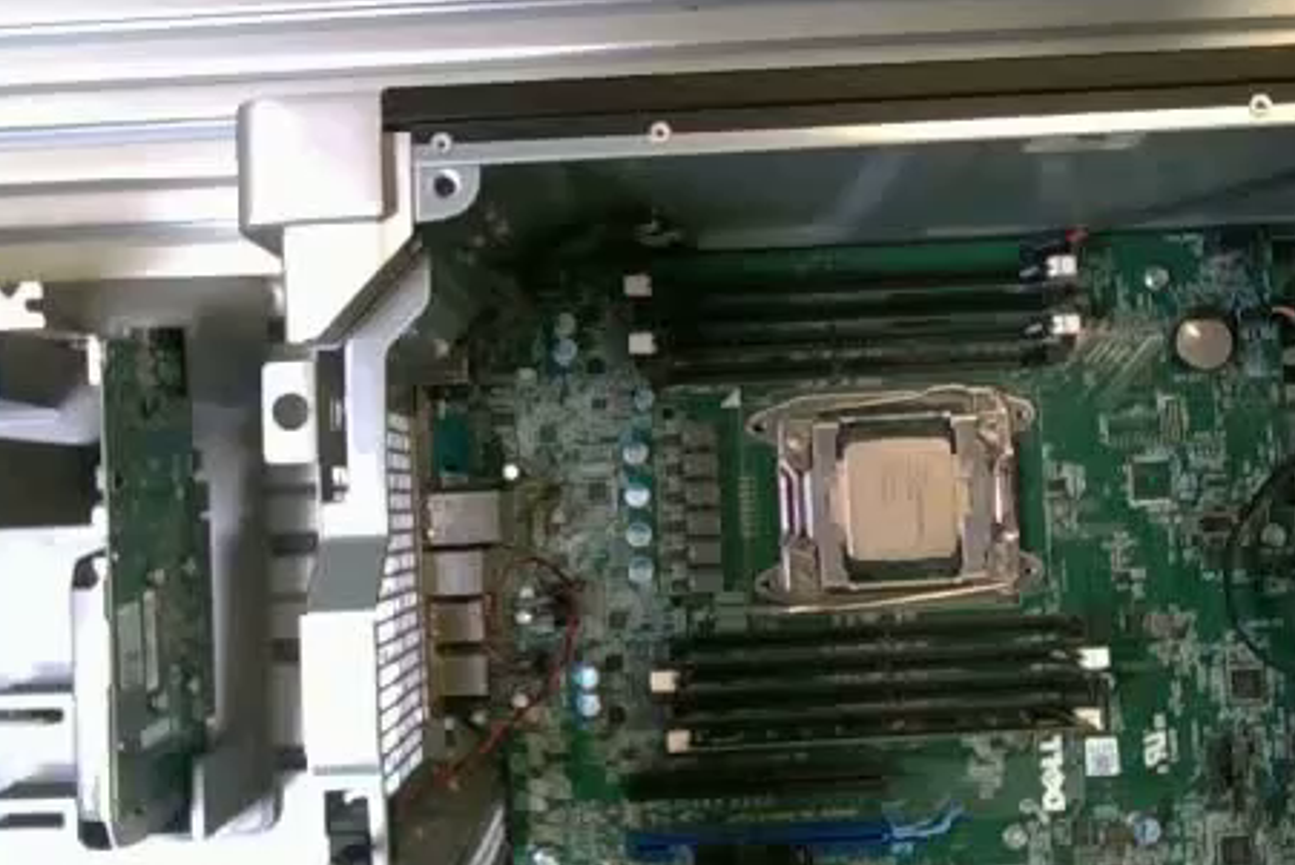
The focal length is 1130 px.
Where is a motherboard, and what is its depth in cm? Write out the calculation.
Position in the image: (854, 576)
Endpoints: (482, 675), (1245, 653)
Size in the image = sqrt((1245 - 482)**2 + (675 - 653)**2) = 763 px
Actual size ~ 27.1 cm
Depth = focal length * actual size / size in the image = 1130 * 27.1 / 763 = 40.1 cm
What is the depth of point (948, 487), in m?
0.396
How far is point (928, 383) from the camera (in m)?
0.402
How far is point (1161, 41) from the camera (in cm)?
42.9
